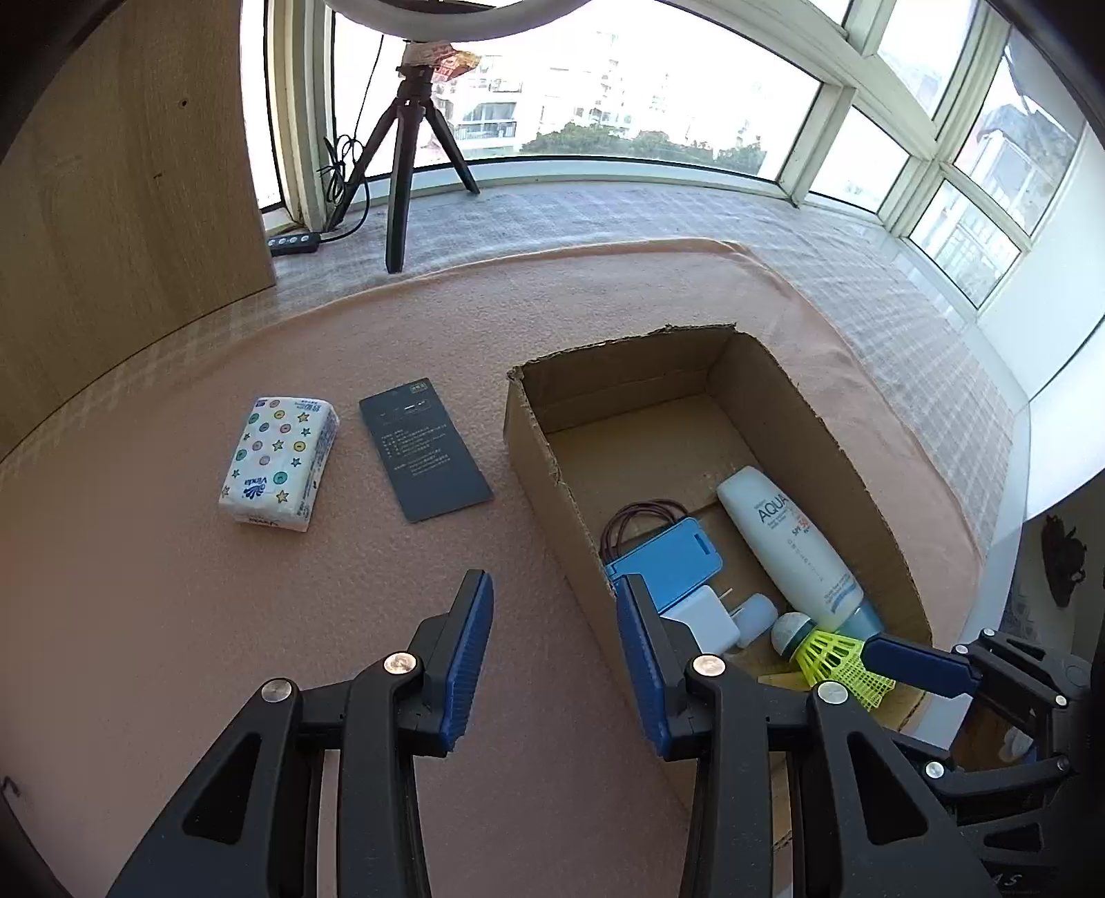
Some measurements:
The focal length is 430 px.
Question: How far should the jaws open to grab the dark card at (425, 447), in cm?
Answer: Around 5.0 centimetres across.

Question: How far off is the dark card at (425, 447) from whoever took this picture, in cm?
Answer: About 24.6 centimetres from the camera.

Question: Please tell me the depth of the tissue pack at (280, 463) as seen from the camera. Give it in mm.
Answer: That's 196 millimetres.

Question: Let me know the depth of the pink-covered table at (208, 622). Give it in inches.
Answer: The camera is 6.6 inches from the pink-covered table at (208, 622).

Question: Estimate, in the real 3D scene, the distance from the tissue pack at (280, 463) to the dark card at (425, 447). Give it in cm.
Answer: Roughly 8.7 centimetres in a straight line.

